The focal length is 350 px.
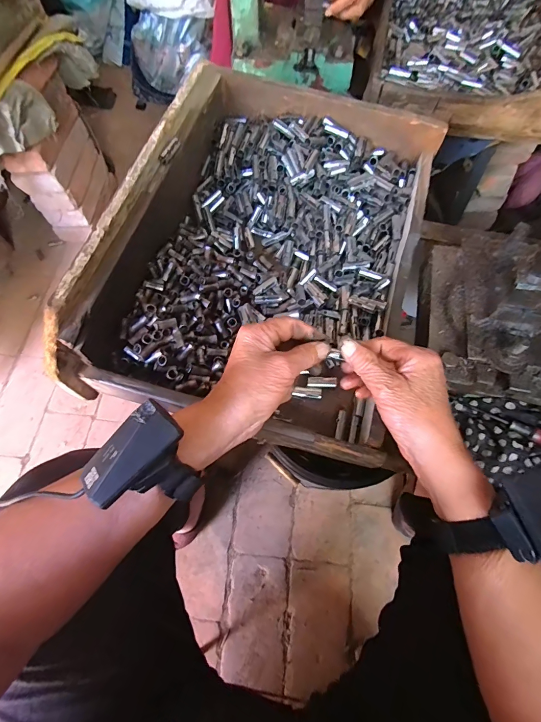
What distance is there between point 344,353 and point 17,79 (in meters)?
0.897

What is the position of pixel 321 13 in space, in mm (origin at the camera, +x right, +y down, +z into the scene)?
(91, -619, 630)

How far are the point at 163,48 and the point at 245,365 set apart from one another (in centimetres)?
135.5

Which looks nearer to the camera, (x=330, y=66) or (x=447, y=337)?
(x=447, y=337)

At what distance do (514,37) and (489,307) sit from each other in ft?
1.976

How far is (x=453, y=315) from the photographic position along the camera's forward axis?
43.8 centimetres

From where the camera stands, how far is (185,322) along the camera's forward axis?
0.433 m

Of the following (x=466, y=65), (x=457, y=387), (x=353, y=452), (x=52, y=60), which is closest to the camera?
(x=353, y=452)

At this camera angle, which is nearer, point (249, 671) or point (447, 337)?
point (447, 337)

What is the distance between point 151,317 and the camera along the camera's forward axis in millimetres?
417

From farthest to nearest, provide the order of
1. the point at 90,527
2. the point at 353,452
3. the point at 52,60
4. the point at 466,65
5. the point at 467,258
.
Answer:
the point at 52,60 > the point at 466,65 > the point at 467,258 > the point at 353,452 > the point at 90,527

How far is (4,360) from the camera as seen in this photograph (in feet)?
2.834

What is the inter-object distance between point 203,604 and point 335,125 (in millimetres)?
854

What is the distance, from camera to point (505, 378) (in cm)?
40.8

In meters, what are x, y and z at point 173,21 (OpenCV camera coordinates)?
(-0.300, -1.047, 1.094)

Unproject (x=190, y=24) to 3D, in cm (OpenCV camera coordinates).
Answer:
(-24.4, -102.5, 108.0)

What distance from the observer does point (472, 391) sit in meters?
0.421

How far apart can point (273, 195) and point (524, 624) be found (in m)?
0.541

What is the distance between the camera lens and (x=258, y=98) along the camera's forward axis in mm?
538

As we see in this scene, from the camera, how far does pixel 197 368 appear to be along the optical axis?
1.368 feet

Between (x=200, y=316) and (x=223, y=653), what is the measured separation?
618mm

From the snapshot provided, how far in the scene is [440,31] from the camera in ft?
2.219
